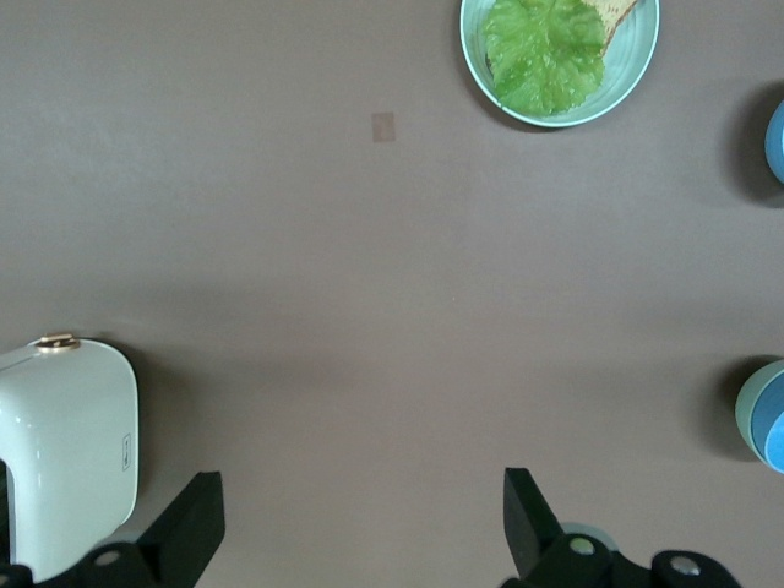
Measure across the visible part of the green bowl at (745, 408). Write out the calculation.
Physical size: about 9.9 cm
Opposite edges: (759, 369), (759, 459)
Apparent size = 459 - 369 = 90 px
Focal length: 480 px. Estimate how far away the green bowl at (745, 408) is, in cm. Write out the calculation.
Distance = focal length * physical size / apparent size = 480 * 9.9 / 90 = 52.8 cm
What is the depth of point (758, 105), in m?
0.501
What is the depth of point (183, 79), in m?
0.491
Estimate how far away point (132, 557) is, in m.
0.103
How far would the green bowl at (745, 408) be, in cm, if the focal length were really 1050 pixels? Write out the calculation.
Distance = focal length * physical size / apparent size = 1050 * 9.9 / 90 = 115.5 cm
